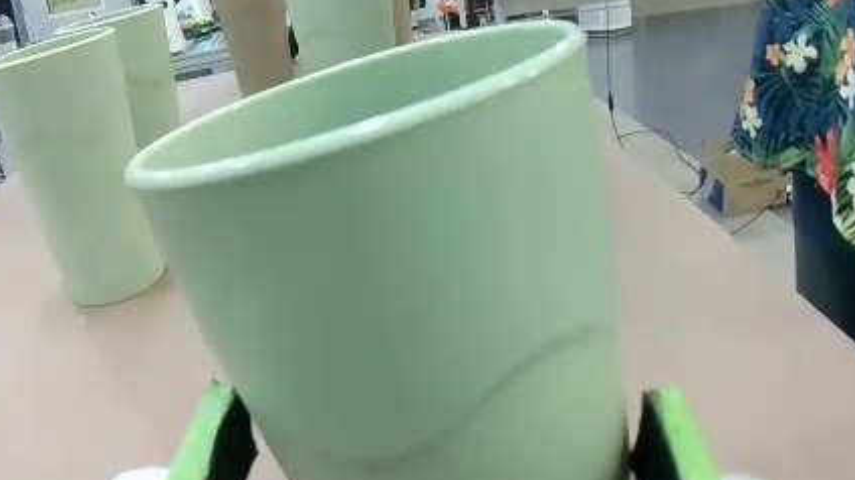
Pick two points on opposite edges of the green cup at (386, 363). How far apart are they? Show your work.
Real size ≈ 5.7 cm
Endpoints: (240, 392), (616, 319)
Size in the image = √((616 - 240)² + (392 - 319)²) = 383 px
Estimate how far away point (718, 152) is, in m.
2.28
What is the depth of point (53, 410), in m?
0.33
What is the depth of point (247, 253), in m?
0.09
